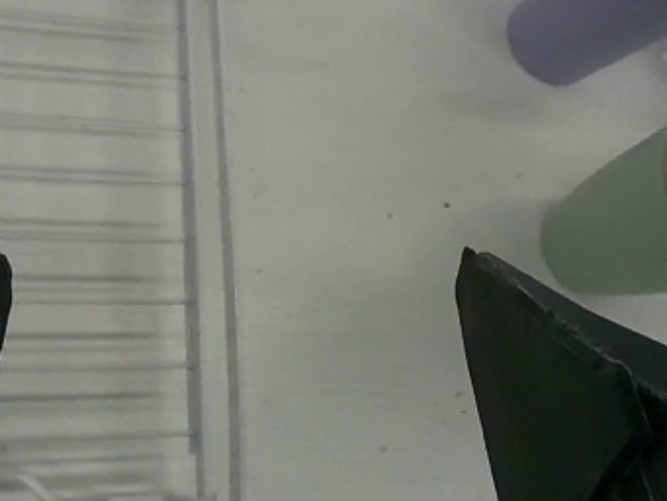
depth to the pale green cup at pixel [609, 235] = 38.4 centimetres
depth to the spot at [501, 224] = 43.3 centimetres
the spot at [589, 341] camera depth = 10.2 centimetres
the spot at [255, 145] z distance from camera = 39.0 centimetres
estimated depth of the spot at [349, 120] = 41.4 centimetres
the spot at [636, 192] depth estimate = 36.0 centimetres
range to the spot at [204, 124] = 38.3 centimetres
